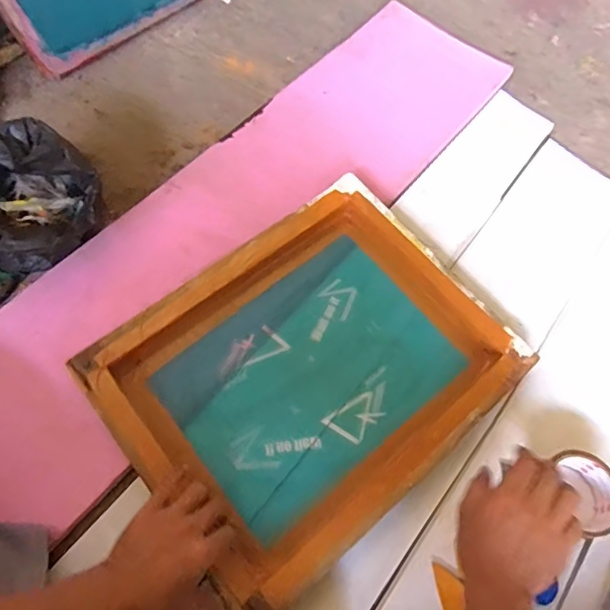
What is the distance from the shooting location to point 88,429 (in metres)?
0.68

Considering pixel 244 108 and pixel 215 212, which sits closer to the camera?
pixel 215 212

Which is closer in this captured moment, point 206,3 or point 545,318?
point 545,318

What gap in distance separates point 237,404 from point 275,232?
0.759ft

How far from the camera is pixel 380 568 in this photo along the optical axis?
24.24 inches

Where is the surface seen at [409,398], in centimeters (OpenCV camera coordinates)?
(13.3, 11.8, 67.6)

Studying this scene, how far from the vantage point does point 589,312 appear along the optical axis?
75.0 centimetres

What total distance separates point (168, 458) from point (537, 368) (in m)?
0.49

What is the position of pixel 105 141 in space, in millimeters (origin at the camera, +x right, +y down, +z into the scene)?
(-315, -258, 804)

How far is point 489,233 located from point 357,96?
32.7cm

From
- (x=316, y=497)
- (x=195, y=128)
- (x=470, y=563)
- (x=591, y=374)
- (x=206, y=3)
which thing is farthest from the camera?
(x=206, y=3)

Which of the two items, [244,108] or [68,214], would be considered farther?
[244,108]

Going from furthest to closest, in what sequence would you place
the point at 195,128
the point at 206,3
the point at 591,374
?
the point at 206,3 → the point at 195,128 → the point at 591,374

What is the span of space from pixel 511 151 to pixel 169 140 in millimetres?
559

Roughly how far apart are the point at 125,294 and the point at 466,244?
49.4 centimetres

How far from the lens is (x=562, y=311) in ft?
2.45

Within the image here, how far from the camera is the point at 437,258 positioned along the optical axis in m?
0.72

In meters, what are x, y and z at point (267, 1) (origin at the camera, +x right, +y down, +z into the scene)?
(-0.073, -0.584, 0.959)

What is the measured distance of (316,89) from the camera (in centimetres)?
86.3

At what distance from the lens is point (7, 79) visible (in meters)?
0.81

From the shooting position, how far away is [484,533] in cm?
51.4

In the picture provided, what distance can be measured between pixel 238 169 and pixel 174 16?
35.4 cm

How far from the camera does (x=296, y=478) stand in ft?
2.10
